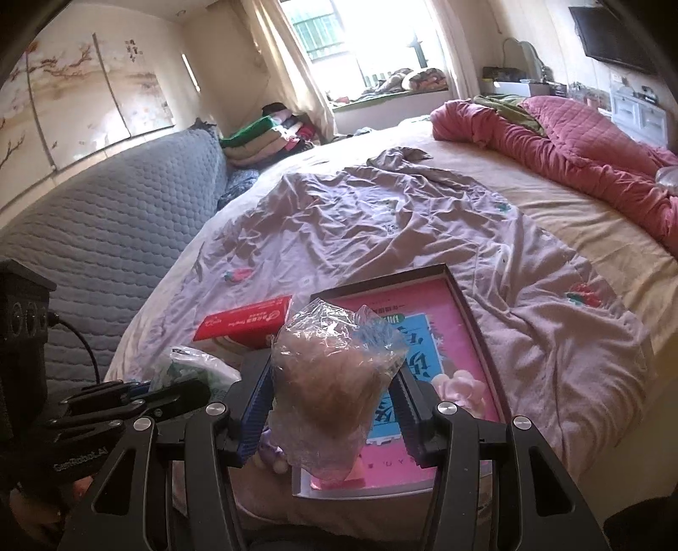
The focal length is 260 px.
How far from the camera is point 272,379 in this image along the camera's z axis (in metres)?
0.105

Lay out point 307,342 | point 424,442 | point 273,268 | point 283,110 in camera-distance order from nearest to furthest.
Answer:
point 424,442
point 307,342
point 273,268
point 283,110

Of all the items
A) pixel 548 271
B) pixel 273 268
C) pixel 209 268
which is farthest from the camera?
pixel 209 268

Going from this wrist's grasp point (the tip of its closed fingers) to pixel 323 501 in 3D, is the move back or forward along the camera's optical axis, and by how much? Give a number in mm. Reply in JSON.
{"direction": "forward", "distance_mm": 85}

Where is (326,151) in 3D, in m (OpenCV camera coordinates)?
(-0.047, -0.855, 1.451)

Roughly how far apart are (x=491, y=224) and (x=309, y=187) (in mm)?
587

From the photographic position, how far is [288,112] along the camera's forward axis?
2.123m

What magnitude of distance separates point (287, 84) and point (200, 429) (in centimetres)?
292.0

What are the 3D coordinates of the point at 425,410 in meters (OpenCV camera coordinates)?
(0.030, 0.040, 0.076)

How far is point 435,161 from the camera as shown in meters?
0.810

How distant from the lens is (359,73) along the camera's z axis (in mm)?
2563

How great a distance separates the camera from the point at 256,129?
163.8 cm

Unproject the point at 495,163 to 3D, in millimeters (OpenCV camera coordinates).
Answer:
(543, -427, 685)

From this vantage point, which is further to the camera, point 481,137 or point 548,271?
point 481,137

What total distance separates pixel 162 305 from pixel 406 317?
681 millimetres

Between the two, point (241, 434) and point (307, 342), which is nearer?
point (241, 434)

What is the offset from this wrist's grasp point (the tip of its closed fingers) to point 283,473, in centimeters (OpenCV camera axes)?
(-5.4, 15.5, 9.2)

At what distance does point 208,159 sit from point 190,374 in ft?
5.689

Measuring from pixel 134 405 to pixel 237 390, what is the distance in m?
0.077

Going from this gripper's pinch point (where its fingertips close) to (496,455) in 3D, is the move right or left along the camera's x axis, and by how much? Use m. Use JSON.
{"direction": "right", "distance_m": 0.050}

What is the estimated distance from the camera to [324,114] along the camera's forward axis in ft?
7.149

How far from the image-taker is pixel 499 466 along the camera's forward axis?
0.056 meters

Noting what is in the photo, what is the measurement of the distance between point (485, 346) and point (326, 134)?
2627 mm

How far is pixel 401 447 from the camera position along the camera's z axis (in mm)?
235

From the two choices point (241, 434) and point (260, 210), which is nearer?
point (241, 434)

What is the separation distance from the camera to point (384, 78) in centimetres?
260.2

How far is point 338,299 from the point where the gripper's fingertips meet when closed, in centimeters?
29.7
